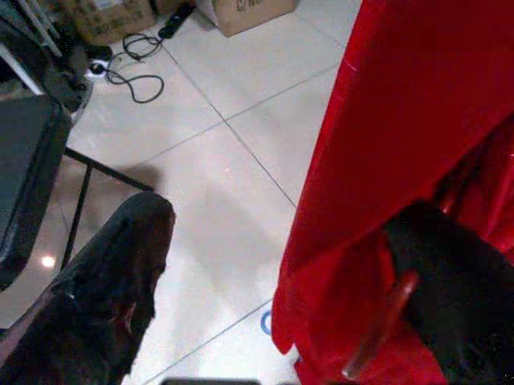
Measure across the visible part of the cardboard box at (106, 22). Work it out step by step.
Real span ≈ 29.2 cm
Edges: (74, 22), (154, 22)
Apparent span = 154 - 74 = 80 px
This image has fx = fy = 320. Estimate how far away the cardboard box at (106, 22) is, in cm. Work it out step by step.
Depth = focal length * real span / apparent span = 320 * 29.2 / 80 = 116.8 cm
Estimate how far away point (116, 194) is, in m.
0.922
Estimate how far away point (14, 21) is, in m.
0.940
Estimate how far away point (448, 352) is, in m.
0.065
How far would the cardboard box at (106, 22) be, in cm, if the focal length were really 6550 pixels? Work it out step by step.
Depth = focal length * real span / apparent span = 6550 * 29.2 / 80 = 2390.8 cm
